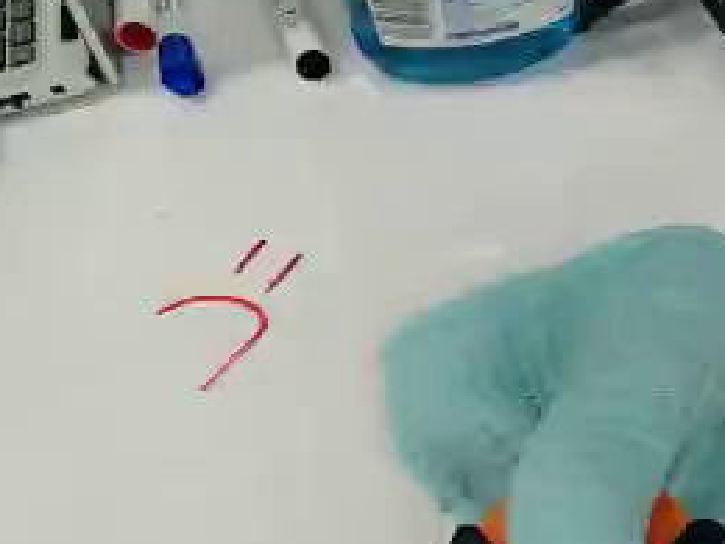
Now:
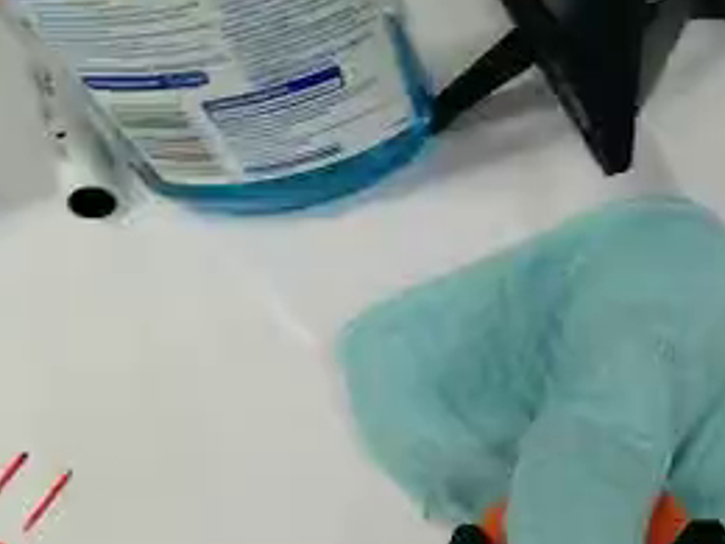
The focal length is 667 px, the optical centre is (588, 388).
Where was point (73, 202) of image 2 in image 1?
[299, 63]
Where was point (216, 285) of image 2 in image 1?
[408, 131]
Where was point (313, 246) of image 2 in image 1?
[484, 107]
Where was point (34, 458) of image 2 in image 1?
[271, 244]
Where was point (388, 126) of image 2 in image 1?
[555, 11]
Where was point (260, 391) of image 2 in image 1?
[447, 206]
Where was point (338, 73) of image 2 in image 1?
out of view
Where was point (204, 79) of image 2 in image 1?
out of view
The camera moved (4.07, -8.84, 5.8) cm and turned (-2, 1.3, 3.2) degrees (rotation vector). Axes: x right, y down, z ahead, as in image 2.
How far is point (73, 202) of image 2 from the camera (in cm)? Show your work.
Same point in image 1: (299, 63)
Lens distortion: small
Without the rotation = (299, 63) rotated by (2, -1.3, -3.2) degrees = (257, 48)
Shift in x = 257 − 73 = 184 px
Pixels from centre = 257 − 588 = -331 px
Depth = (focal length × move right − pixels from centre × move ahead) ÷ shift = (667 × 4.07 − (-331) × 5.8) ÷ 184 = (2714.69 − (-1919.8)) ÷ 184 = 4634.49 ÷ 184 = 25.2 cm
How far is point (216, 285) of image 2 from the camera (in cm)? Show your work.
Same point in image 1: (408, 131)
Lens distortion: small
Without the rotation = (408, 131) rotated by (2, -1.3, -3.2) degrees = (374, 113)
Shift in y = 113 − 285 = -172 px
Pixels from centre = 113 − 388 = -275 px
Depth = (focal length × move down − pixels from centre × move ahead) ÷ shift = (667 × (-8.84) − (-275) × 5.8) ÷ (-172) = (-5896.28 − (-1595)) ÷ (-172) = -4301.28 ÷ (-172) = 25.0 cm
